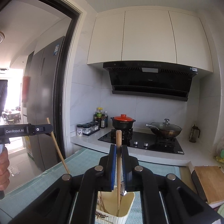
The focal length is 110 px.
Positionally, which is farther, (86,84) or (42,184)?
(86,84)

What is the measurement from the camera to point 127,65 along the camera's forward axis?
88.0cm

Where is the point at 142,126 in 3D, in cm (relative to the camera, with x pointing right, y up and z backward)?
(36.5, -17.4, -123.6)

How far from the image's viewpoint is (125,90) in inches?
46.91

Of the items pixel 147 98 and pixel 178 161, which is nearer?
pixel 178 161

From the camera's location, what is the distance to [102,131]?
1.153 metres

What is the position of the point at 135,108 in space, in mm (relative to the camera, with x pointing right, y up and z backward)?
(276, 44, -1254)

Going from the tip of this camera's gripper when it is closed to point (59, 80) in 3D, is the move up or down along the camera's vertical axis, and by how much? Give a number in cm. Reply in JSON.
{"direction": "up", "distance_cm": 33.4}

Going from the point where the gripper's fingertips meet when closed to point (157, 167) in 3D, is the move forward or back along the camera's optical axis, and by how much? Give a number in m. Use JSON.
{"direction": "forward", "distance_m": 0.459}

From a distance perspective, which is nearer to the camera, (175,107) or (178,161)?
(178,161)

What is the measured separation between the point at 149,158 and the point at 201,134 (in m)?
0.658

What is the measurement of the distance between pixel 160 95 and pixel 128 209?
1071mm

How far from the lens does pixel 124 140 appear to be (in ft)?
3.017

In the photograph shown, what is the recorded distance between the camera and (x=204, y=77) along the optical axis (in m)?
0.754

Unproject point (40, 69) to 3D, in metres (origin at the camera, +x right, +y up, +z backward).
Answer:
(-0.906, 0.545, -1.022)

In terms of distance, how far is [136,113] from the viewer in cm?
125.4

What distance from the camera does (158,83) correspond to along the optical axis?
3.220 ft

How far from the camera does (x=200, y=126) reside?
2.688ft

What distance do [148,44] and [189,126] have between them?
1.003m

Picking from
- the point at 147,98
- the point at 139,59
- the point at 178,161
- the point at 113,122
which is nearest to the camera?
the point at 178,161

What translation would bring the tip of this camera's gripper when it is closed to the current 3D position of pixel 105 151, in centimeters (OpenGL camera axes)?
(-5.9, -26.2, -65.1)

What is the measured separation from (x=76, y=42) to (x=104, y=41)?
29.2cm

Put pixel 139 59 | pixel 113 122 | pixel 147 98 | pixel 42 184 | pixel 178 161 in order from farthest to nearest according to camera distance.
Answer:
pixel 147 98, pixel 113 122, pixel 139 59, pixel 178 161, pixel 42 184

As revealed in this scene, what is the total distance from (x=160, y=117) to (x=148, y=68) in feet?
1.965

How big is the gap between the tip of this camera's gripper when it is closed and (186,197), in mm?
98

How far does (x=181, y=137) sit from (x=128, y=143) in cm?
69.2

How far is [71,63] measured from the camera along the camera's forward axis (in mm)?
818
